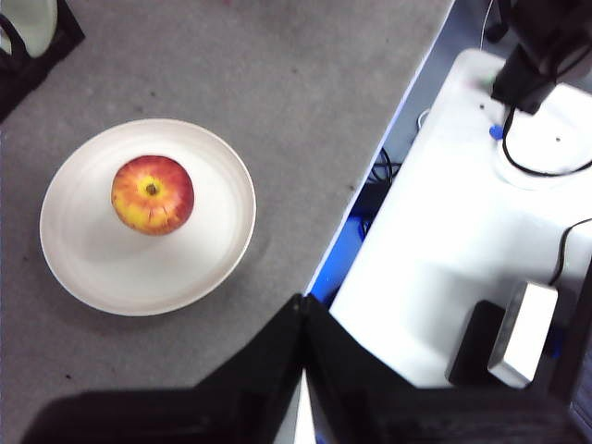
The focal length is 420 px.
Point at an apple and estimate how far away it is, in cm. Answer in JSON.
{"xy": [153, 199], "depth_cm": 37.6}
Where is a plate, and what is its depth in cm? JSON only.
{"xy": [126, 272], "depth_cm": 40.2}
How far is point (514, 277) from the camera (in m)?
0.426
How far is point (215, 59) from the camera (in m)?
0.499
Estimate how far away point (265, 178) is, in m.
0.449
